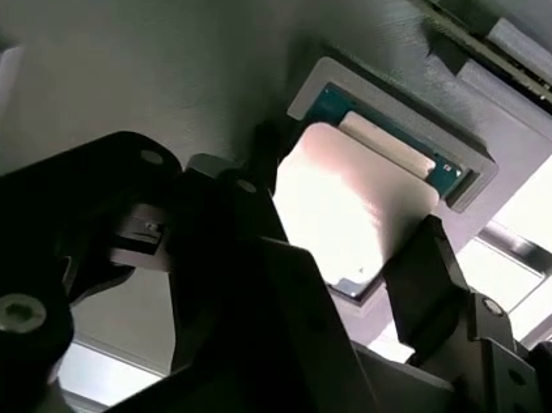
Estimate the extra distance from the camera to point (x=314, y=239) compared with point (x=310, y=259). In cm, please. 5.0 cm
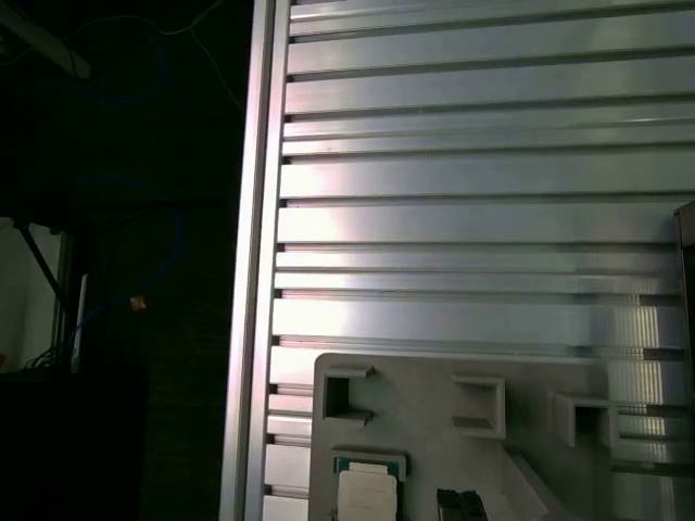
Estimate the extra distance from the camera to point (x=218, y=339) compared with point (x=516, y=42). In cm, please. 91.4 cm
